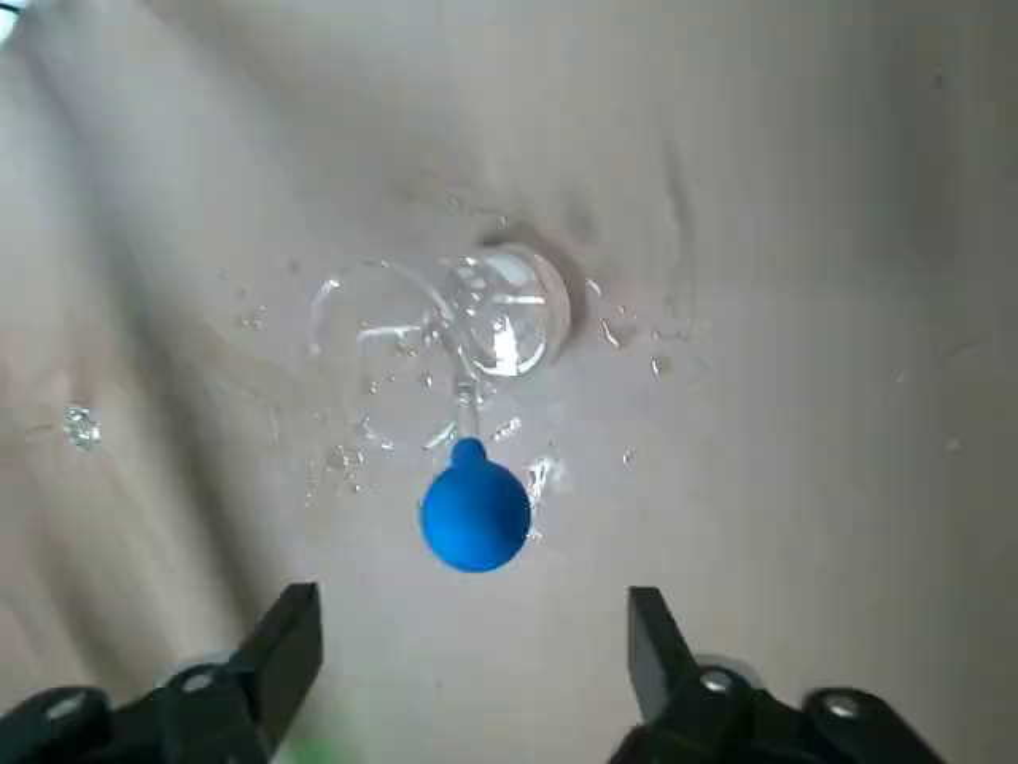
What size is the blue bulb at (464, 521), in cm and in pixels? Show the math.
Physical size ≈ 3.2 cm
Opposite edges: (434, 553), (510, 473)
Size in pixels = √((510 - 434)² + (553 - 473)²) = 110 px
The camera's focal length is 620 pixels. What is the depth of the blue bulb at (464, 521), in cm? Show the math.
Distance from the camera = focal length × physical size / size in pixels = 620 × 3.2 / 110 = 18.0 cm
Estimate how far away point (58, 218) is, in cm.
60.4
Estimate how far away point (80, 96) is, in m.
0.536
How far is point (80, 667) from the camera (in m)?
0.898
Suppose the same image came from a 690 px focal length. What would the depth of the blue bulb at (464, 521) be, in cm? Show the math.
Distance from the camera = focal length × physical size / size in pixels = 690 × 3.2 / 110 = 20.1 cm
